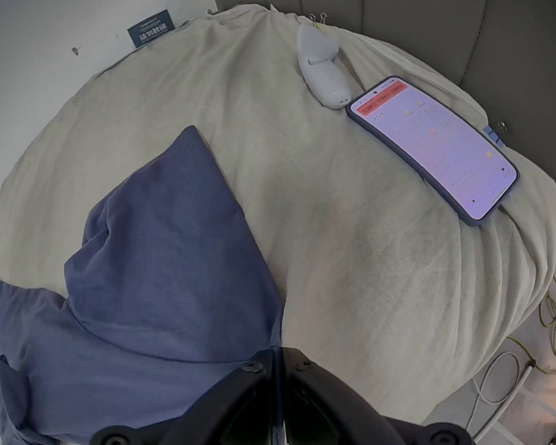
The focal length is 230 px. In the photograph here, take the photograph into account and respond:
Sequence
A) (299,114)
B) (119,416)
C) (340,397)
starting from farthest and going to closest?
(299,114)
(119,416)
(340,397)

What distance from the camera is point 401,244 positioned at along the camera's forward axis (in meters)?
0.14

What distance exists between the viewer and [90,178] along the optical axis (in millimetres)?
229

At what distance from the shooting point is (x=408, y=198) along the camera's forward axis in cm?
15.1

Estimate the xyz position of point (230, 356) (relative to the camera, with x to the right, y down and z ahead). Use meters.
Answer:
(-0.031, 0.083, 0.123)

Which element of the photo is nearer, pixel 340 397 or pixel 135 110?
pixel 340 397

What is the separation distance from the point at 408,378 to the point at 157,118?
1.160 ft

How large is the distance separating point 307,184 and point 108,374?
0.22 meters

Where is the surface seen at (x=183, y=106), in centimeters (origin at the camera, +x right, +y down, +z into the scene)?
(-11.4, -14.4, 24.1)

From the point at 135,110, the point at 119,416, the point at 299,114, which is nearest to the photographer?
the point at 119,416

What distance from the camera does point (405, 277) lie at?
0.411 ft

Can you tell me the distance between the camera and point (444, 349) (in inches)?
4.02

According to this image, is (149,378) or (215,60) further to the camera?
(215,60)

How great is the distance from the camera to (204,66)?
0.28 meters

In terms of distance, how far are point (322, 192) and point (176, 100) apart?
23.4 centimetres

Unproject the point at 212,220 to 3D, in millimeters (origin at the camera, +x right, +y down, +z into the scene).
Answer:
(-47, -2, 160)

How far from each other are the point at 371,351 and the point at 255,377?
3.02 inches

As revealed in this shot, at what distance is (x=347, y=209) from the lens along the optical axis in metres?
0.15

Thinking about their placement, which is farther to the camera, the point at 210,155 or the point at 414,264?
the point at 210,155

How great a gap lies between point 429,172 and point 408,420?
0.597ft

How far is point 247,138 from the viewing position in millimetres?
197

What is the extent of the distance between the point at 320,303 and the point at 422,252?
7.8cm

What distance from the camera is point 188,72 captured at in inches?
11.12
